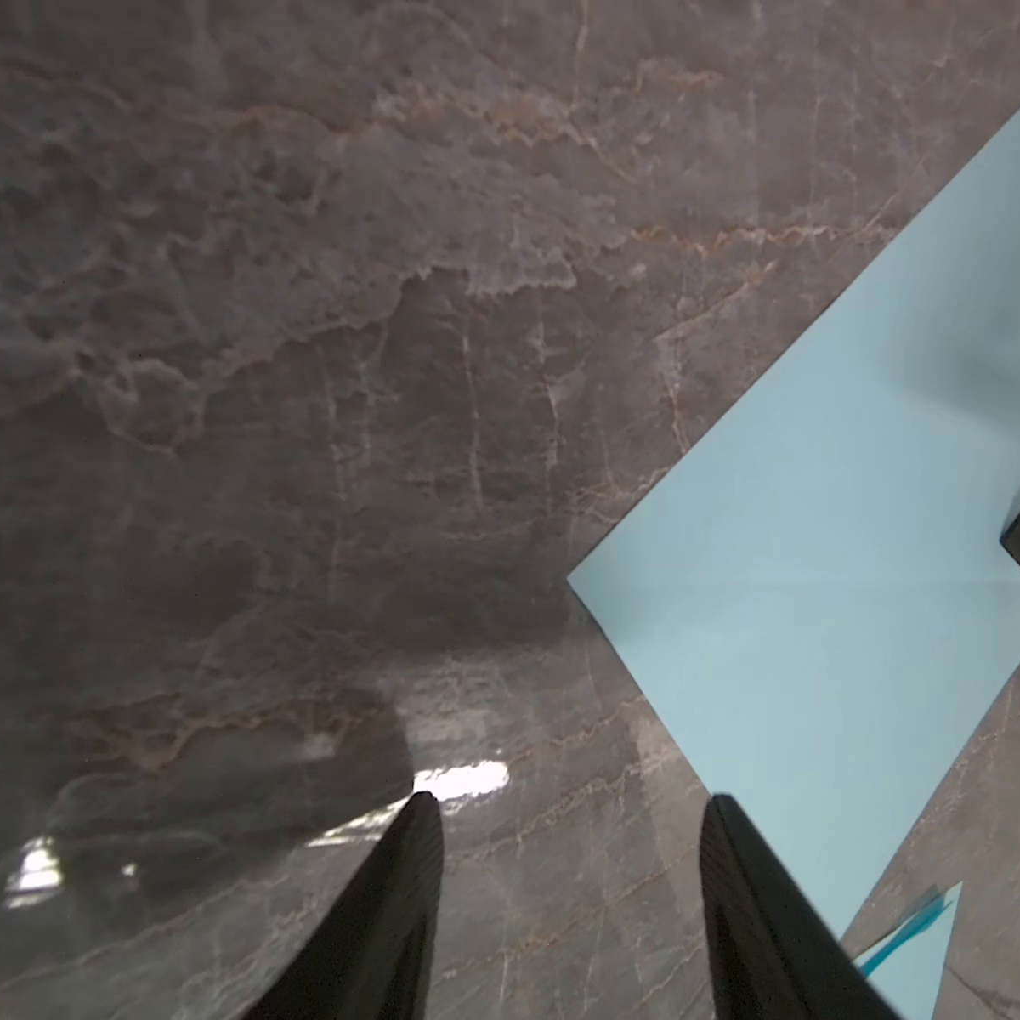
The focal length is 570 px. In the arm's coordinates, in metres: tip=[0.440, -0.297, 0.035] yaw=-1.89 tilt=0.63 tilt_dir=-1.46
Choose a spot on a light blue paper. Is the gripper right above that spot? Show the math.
Light blue paper: pixel (818, 610)
Spot straight below the gripper: (503, 756)
Offset right in the image ≈ 0.095 m
Offset up in the image ≈ 0.008 m
Image right, in the arm's axes = (cos(yaw), sin(yaw)) = (cos(-1.89), sin(-1.89)) = (-0.314, -0.949)
Image up, in the arm's axes = (-sin(yaw), cos(yaw)) = (0.949, -0.314)
Move = offset right · image right + offset up · image up = 0.095 · (-0.314, -0.949) + 0.008 · (0.949, -0.314) = (-0.022, -0.093) m
Goal = tip + move = (0.440, -0.297) + (-0.022, -0.093) = (0.418, -0.390) m
Distance to move = √((-0.022)² + (-0.093)²) = 0.096 m
Lined up (within 0.02 m)? 0.096 ≥ 0.02, so no
